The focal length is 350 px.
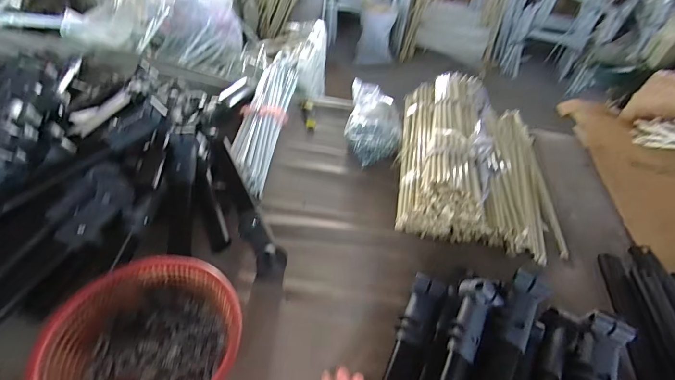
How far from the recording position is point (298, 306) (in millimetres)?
731

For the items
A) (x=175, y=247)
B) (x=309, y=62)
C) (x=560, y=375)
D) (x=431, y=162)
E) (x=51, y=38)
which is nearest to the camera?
(x=560, y=375)

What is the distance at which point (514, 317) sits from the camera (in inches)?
25.56

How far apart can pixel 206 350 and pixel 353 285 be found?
1.067 feet

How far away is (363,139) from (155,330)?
766 mm

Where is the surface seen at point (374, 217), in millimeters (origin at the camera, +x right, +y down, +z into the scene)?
(99, 73, 922)

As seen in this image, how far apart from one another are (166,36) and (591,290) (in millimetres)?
2264

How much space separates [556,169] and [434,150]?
500 millimetres

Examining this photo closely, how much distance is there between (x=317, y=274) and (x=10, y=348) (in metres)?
0.58

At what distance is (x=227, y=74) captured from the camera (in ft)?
6.35

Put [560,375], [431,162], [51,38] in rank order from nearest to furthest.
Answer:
1. [560,375]
2. [431,162]
3. [51,38]

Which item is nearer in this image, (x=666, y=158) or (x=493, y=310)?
(x=493, y=310)

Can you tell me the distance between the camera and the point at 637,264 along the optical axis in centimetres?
81.8

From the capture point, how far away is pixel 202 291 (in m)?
0.68

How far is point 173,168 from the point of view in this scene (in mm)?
831

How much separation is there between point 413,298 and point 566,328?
299mm

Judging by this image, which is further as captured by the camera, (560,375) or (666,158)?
(666,158)

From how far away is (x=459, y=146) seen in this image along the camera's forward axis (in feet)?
3.02

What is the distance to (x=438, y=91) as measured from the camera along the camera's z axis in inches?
47.80

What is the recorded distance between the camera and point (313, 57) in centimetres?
157.7

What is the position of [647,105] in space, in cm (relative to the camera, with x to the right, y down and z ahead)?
(124.7, -33.9, 140.2)

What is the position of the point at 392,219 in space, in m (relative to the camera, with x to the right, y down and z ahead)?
(0.144, 0.076, 0.909)
